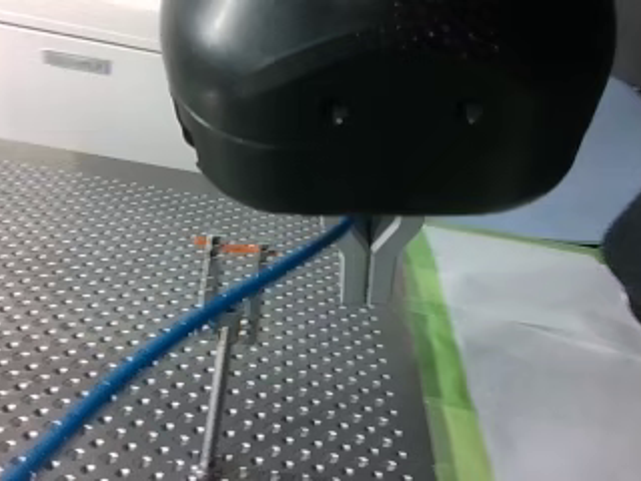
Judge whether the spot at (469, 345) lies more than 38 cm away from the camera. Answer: yes
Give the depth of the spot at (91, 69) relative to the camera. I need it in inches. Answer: 44.9 in
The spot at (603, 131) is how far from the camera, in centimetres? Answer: 104.3 cm
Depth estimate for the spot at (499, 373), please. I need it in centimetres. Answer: 53.1 cm
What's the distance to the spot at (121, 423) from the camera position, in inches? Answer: 15.5 in
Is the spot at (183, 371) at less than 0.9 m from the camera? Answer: yes
